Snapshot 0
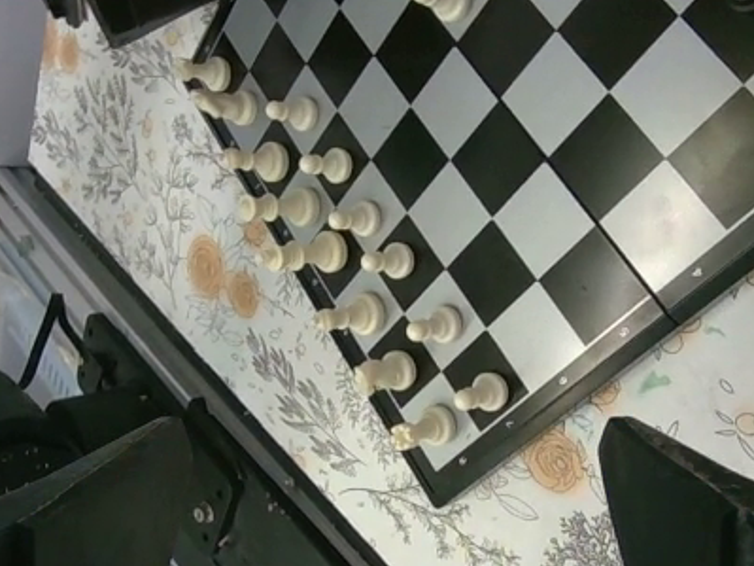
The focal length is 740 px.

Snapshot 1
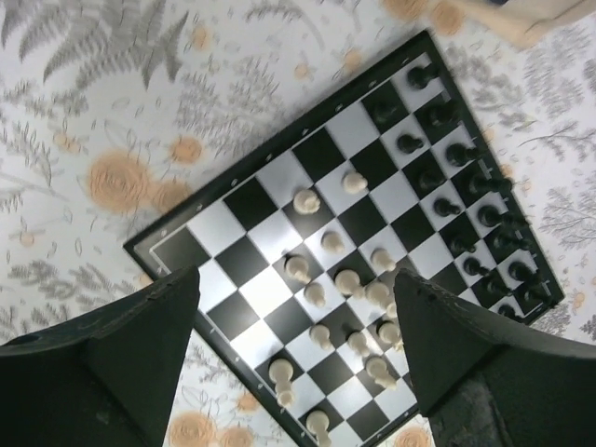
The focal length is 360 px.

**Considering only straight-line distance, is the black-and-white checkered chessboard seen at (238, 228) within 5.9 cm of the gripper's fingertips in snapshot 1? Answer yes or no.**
no

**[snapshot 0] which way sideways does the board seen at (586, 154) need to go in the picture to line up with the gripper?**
left

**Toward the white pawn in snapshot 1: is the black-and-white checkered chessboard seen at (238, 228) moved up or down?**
down

